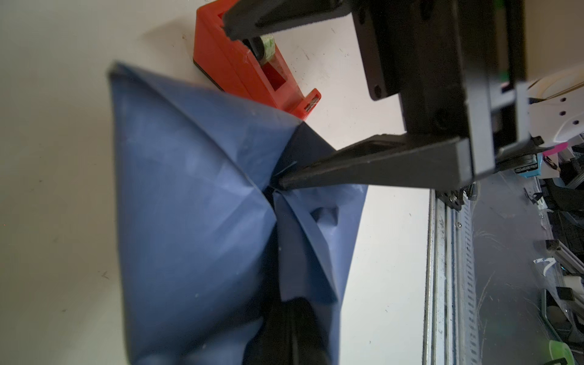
1. Let me check the distance from the red tape dispenser @ (249,72) to the spot at pixel (526,345).
About 68.0 centimeters.
2. How far apart, point to point, are the spot at pixel (85,306) and the spot at pixel (425,268)?
About 42.8 centimeters.
3. Which lies at the greater depth: the spot at pixel (526,345) or the red tape dispenser @ (249,72)?
The spot at pixel (526,345).
4. Where along the depth axis is the spot at pixel (392,246), counting from the camera?
About 32.1 centimeters.
